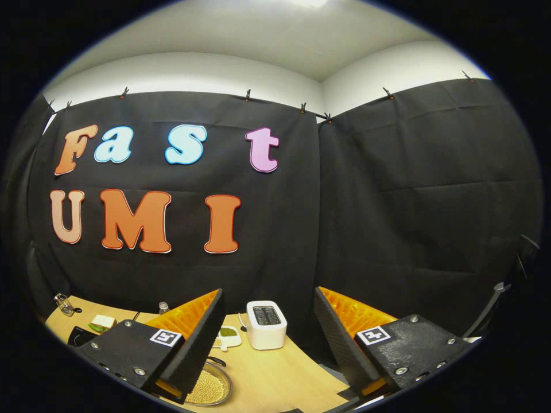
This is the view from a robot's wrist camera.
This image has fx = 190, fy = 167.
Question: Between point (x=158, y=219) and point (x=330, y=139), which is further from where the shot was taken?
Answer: Point (x=330, y=139).

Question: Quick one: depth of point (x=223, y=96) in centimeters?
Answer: 84.4 centimetres.

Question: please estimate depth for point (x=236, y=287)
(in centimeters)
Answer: 81.9 centimetres.

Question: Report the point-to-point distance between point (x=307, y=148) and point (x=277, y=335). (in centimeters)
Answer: 109.1 centimetres.

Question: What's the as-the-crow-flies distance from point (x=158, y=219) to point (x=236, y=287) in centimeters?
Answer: 52.4 centimetres.

